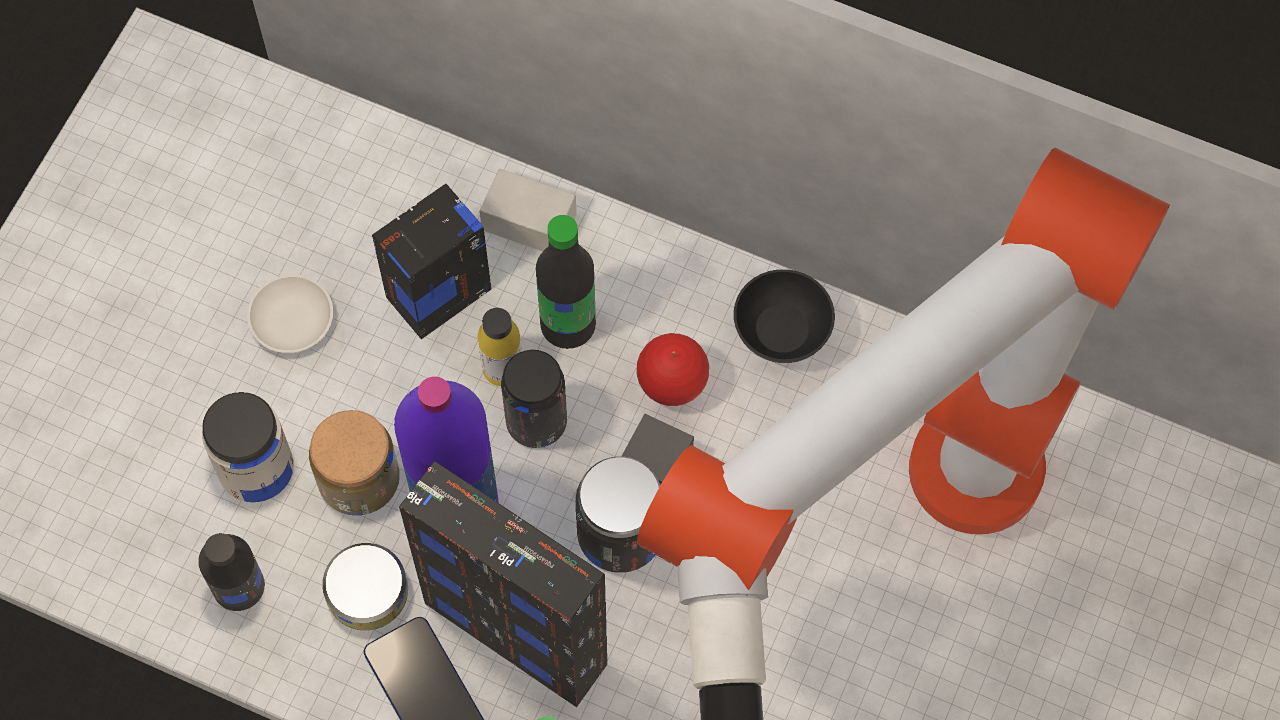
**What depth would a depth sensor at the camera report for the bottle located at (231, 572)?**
Roughly 2.33 m.

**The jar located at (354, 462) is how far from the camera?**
Roughly 2.38 m.

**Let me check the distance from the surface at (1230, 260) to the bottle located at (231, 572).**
Roughly 1.13 m.

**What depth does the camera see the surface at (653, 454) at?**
Roughly 2.45 m.

